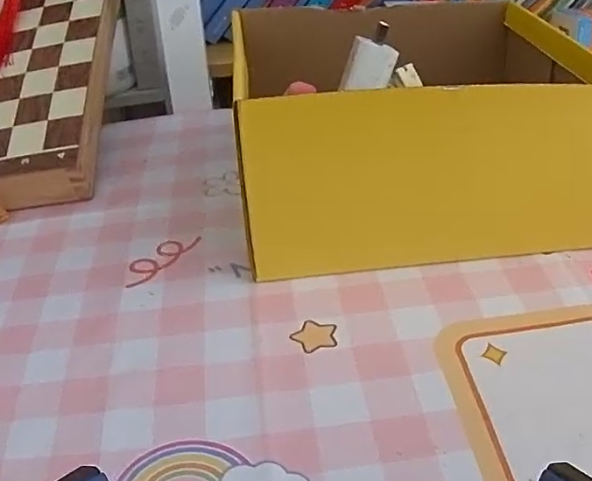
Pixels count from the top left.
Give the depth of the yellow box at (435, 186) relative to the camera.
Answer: Around 14.6 inches
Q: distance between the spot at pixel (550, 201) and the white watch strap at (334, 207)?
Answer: Not in frame
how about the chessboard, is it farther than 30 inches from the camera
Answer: No
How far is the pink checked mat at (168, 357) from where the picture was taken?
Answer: Around 13.7 inches
